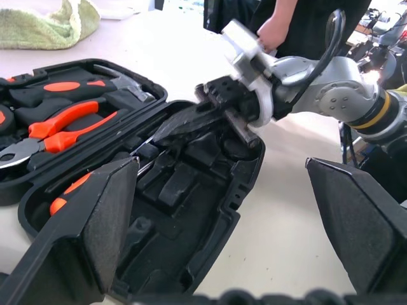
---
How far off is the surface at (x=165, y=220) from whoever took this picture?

207 mm.

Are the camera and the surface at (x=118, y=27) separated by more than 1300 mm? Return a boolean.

False

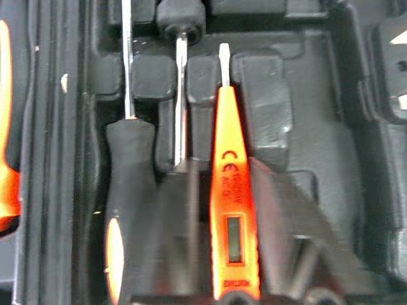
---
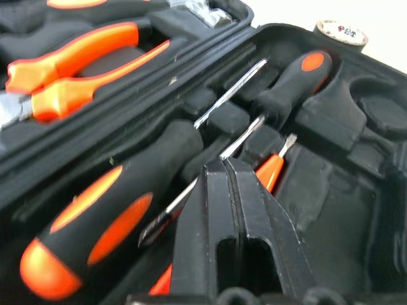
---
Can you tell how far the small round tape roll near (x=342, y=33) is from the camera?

206 mm.

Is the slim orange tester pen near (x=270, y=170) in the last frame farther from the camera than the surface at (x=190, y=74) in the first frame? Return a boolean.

False

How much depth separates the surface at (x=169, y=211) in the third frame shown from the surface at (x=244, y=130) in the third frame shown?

25 mm.

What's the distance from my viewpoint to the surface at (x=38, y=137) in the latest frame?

95 mm.

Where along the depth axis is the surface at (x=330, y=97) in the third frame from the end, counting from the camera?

253 mm.

